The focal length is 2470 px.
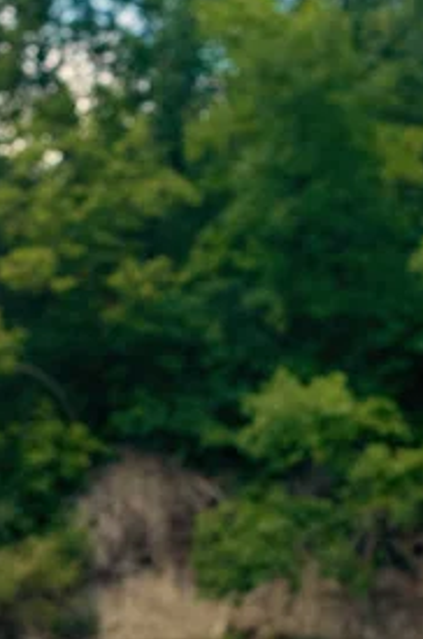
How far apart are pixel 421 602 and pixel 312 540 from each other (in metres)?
2.51

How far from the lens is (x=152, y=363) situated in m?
54.7

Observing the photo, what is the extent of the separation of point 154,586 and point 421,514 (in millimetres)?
5824

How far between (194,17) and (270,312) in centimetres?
991

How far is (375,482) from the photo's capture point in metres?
47.8

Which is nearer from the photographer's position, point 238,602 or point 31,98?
point 238,602

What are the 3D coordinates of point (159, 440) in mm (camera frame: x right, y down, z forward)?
(-1144, 2639, 54031)

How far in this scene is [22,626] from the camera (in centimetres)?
4952

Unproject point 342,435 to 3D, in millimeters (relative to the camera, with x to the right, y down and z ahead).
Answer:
(2576, 2277, 48452)

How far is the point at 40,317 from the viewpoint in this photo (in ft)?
180

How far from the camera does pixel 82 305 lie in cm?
5433

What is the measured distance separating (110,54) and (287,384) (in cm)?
1267

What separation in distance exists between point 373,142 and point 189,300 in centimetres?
520

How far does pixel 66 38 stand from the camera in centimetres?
5812

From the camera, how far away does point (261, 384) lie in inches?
1989

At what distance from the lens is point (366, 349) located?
52273 millimetres

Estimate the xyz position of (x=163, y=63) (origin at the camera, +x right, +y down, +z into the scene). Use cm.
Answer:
(-111, -600, 5861)

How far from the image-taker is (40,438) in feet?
172

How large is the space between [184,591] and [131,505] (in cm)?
323
